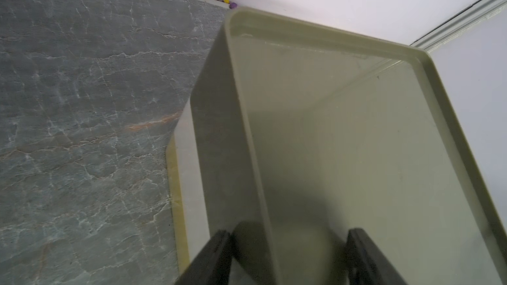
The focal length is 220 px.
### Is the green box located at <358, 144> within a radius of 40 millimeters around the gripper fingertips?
No

